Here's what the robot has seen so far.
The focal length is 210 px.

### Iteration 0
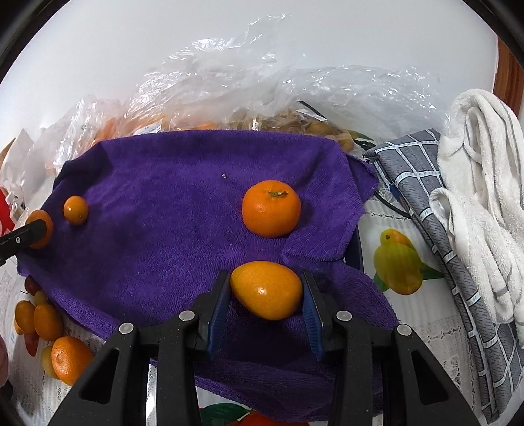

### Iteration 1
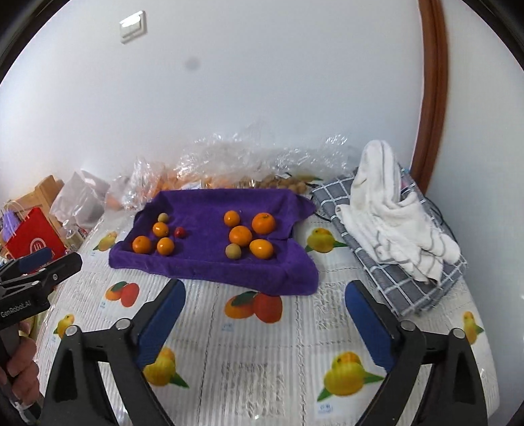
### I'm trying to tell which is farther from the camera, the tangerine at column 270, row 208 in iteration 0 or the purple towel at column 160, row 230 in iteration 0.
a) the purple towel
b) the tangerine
a

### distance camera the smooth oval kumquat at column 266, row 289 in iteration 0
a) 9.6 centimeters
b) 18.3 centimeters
a

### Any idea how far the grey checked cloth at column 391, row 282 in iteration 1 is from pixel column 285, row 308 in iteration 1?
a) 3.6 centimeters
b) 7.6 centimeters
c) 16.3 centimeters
c

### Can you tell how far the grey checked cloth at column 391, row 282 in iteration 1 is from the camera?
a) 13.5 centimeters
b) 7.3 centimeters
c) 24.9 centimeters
c

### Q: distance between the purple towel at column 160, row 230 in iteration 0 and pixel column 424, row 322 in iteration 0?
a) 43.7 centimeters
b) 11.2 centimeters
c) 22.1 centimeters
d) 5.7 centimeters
c

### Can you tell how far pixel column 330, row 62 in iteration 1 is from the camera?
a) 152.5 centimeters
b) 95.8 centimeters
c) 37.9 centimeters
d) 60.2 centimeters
c

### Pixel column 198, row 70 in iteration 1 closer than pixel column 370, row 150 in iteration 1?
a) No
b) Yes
a

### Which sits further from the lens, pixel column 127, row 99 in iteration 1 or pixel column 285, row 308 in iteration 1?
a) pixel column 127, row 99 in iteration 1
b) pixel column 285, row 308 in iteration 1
a

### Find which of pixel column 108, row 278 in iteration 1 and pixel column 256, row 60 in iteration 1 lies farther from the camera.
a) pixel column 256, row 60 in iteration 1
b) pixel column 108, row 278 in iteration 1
a

